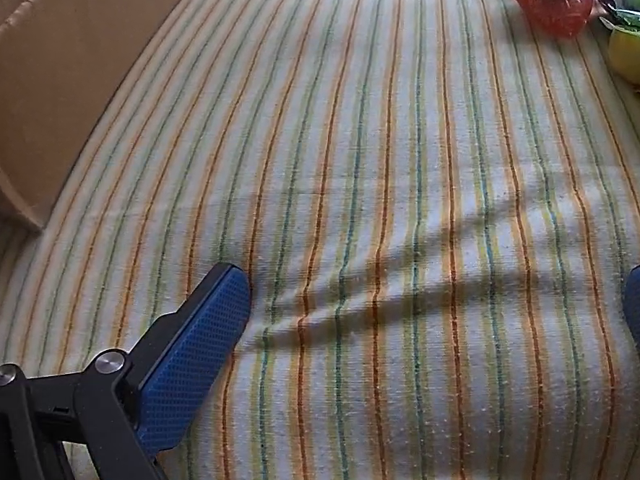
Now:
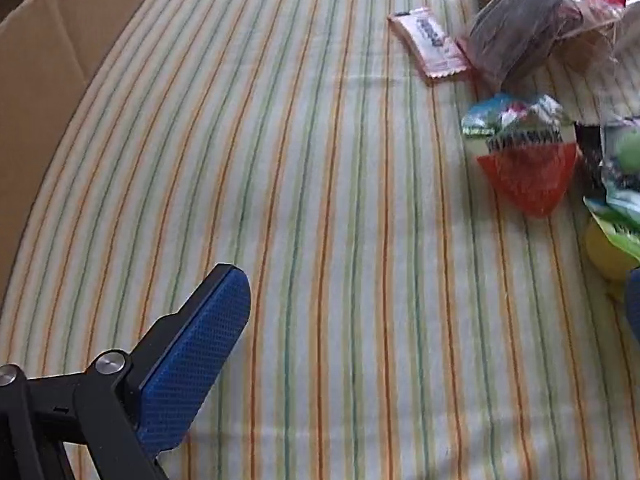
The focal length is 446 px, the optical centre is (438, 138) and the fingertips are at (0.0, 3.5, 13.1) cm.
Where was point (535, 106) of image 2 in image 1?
out of view
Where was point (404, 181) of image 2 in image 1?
[457, 22]
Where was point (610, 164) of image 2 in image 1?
[621, 1]
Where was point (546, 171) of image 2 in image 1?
[569, 3]
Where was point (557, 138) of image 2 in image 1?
out of view
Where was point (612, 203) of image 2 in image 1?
[624, 17]
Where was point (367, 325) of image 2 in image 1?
[431, 104]
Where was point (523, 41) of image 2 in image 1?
out of view
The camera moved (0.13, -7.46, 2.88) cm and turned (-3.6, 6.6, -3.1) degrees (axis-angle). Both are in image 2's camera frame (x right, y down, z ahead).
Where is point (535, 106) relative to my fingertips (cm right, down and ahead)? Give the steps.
Same point in image 1: out of view, so can't triangulate
Depth ≈ 15.8 cm
Right of the camera = (x - centre x) · depth / focal length = (535 - 438) · 15.8 / 446 = 3.4 cm
Down from the camera = (y - centre y) · depth / focal length = (106 - 138) · 15.8 / 446 = -1.1 cm
Offset = (right, down, depth) - fingertips = (3.4, -1.1, 15.8) - (0.0, 3.5, 13.1) = (3.4, -4.6, 2.7) cm
Between the fingers? no
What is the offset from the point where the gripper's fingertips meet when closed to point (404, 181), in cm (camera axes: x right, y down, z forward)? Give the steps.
Same point in image 1: (457, 22)
Lens distortion: small
With the camera's turn undone = (457, 22) rotated by (3.6, -6.6, 3.1) degrees = (413, -9)
Disparity in y = -9 - 181 = -190 px
Pixels from centre = -9 - 138 = -147 px
Depth = (focal length · move down - pixels from centre · move ahead) / disparity = (446 · (-7.46) - (-147) · 2.88) / (-190) = (-3327.16 - (-423.36)) / (-190) = -2903.8 / (-190) = 15.3 cm
Right of the camera = (x - centre x) · depth / focal length = (404 - 438) · 15.3 / 446 = -1.2 cm
Down from the camera = (y - centre y) · depth / focal length = (181 - 138) · 15.3 / 446 = 1.5 cm
Offset = (right, down, depth) - fingertips = (-1.2, 1.5, 15.3) - (0.0, 3.5, 13.1) = (-1.2, -2.0, 2.2) cm
Between the fingers? no
